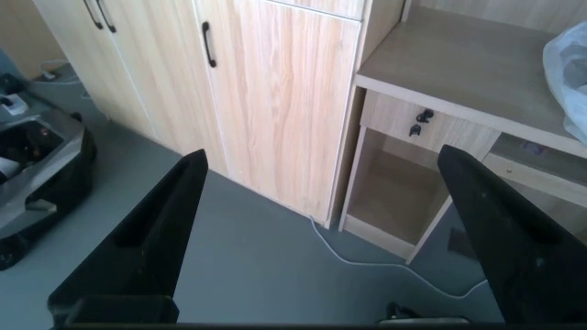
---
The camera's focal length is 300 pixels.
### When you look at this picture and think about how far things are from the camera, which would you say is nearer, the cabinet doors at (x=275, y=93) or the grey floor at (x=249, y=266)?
The cabinet doors

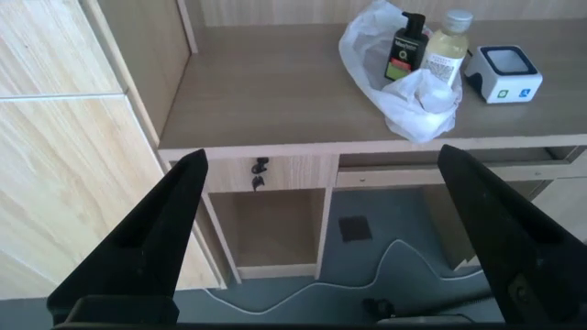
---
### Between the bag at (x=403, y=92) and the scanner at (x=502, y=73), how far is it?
Approximately 22.6 cm

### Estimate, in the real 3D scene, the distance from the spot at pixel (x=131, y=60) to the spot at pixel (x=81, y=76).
Approximately 6.4 cm

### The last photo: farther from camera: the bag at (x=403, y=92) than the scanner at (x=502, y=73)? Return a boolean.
False

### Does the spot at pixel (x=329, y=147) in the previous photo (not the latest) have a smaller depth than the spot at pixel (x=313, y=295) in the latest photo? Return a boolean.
True

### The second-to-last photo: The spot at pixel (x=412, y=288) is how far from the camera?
Approximately 95.4 cm

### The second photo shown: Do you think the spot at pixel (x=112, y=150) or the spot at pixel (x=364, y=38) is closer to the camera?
The spot at pixel (x=112, y=150)

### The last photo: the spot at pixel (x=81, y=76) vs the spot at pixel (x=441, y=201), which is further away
The spot at pixel (x=441, y=201)

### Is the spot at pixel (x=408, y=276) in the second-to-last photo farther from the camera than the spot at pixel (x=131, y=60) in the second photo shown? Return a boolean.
True

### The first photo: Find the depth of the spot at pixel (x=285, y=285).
Approximately 95.7 cm

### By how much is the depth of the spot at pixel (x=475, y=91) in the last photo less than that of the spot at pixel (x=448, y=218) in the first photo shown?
50.6 cm

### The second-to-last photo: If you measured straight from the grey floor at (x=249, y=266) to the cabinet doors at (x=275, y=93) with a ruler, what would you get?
Approximately 56.8 cm

